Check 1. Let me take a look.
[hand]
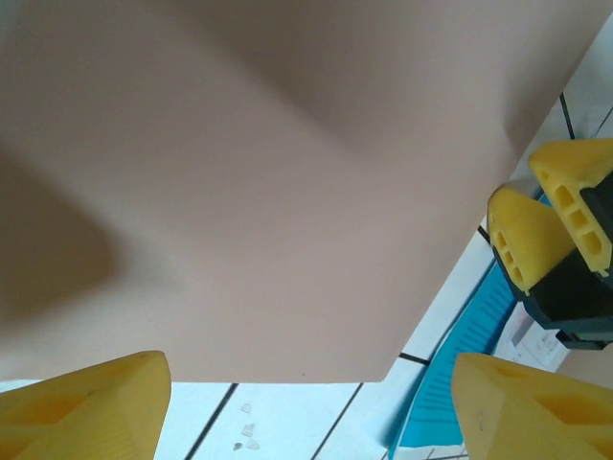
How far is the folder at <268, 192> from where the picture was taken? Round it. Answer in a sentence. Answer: I'd say 14 cm.
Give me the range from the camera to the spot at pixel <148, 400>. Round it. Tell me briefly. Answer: Roughly 8 cm.
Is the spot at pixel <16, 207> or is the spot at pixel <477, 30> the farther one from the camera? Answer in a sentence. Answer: The spot at pixel <477, 30> is the more distant one.
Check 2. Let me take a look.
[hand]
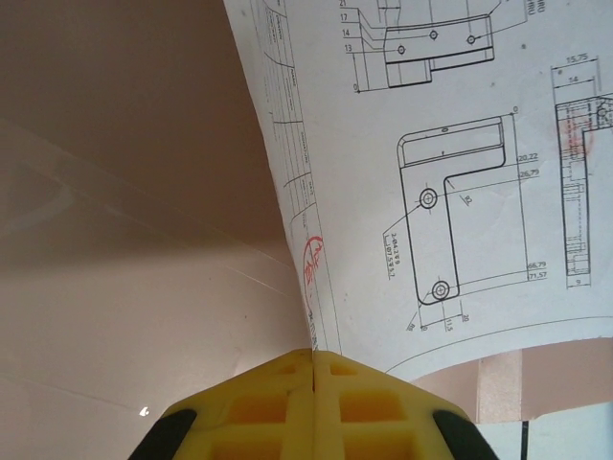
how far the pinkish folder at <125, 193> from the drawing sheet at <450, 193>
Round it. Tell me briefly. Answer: 12 cm
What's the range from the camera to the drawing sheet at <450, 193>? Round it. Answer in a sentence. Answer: I'd say 15 cm.
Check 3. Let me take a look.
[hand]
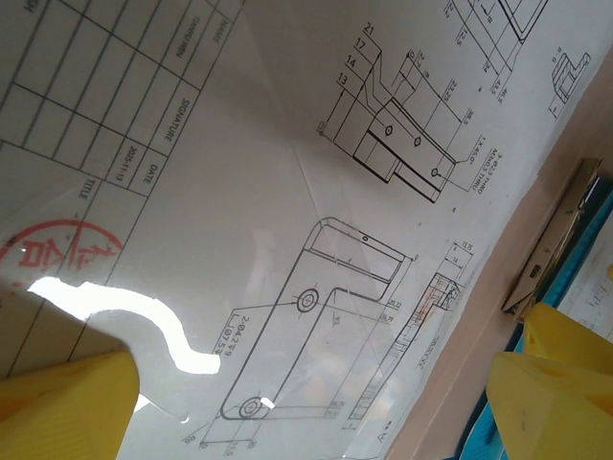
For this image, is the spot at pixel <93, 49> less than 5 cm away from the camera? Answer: no
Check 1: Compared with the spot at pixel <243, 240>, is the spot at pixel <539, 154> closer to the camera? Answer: no
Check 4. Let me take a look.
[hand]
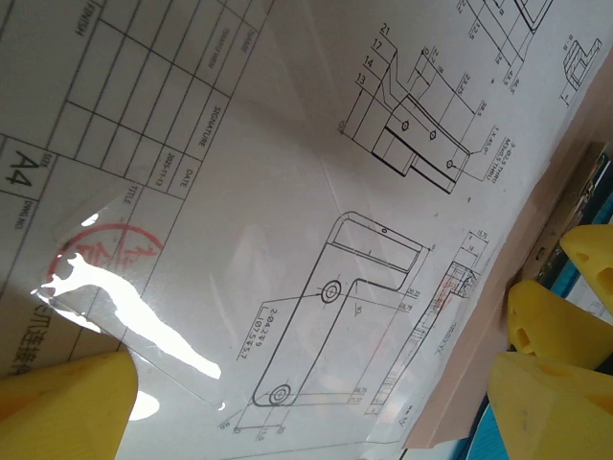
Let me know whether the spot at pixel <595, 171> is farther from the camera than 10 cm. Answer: yes
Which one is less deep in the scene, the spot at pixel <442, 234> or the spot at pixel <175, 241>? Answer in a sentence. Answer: The spot at pixel <175, 241> is nearer.
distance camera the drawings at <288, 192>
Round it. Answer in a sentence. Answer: It's roughly 10 cm from the lens.
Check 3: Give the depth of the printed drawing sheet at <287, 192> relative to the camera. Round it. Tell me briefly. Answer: Estimated at 10 cm.
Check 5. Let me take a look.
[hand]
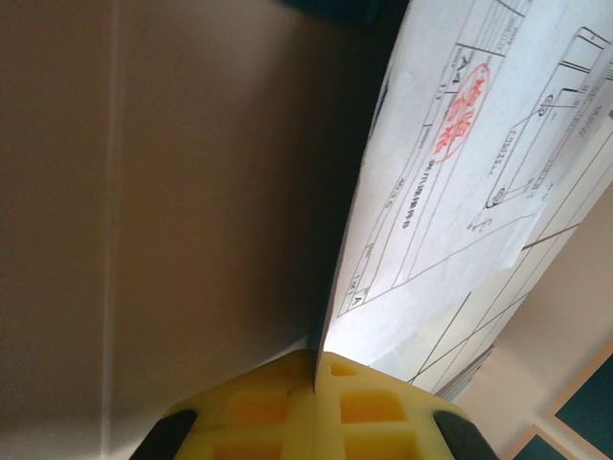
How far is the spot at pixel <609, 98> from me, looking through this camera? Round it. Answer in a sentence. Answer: The camera is 19 cm from the spot at pixel <609, 98>.
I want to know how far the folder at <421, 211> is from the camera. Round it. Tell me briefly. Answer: Roughly 11 cm from the viewpoint.
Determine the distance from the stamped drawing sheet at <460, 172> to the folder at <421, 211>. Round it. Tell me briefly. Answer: About 2 cm, straight-line.
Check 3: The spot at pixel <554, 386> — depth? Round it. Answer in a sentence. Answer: The camera is 7 cm from the spot at pixel <554, 386>.
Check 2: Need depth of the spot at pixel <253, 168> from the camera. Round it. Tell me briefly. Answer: Close to 14 cm.
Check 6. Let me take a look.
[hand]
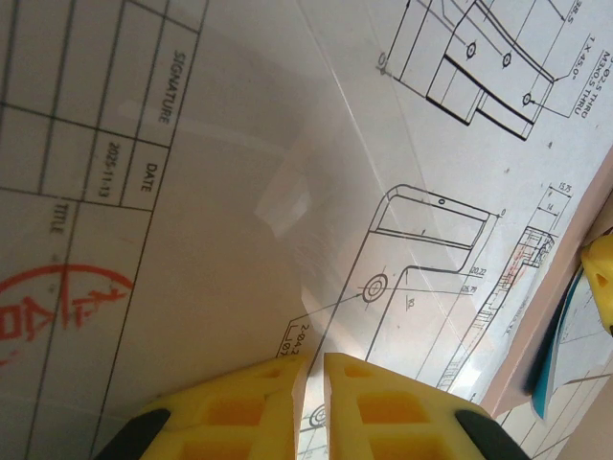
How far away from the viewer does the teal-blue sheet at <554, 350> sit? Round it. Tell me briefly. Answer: Close to 20 cm.
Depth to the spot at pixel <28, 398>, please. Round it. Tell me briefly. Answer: Around 6 cm.
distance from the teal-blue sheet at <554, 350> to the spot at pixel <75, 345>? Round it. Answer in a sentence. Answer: I get 23 cm.
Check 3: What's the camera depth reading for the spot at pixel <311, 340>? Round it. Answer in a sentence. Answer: It's 13 cm away.
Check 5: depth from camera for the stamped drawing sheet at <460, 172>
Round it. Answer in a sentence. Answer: It's roughly 11 cm from the lens.
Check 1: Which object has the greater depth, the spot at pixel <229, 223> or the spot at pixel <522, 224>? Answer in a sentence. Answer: The spot at pixel <522, 224> is further away.
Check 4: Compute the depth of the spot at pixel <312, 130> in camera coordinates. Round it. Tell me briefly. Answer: Estimated at 10 cm.
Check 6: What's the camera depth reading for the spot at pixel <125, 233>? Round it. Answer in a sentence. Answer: The depth is 6 cm.
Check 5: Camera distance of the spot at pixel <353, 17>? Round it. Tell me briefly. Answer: 6 cm from the camera.
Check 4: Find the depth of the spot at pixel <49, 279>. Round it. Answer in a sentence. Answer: It's roughly 7 cm from the lens.
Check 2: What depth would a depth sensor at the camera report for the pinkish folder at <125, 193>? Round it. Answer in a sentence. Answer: I'd estimate 13 cm.
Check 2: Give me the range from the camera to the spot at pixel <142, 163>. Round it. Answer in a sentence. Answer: The depth is 13 cm.
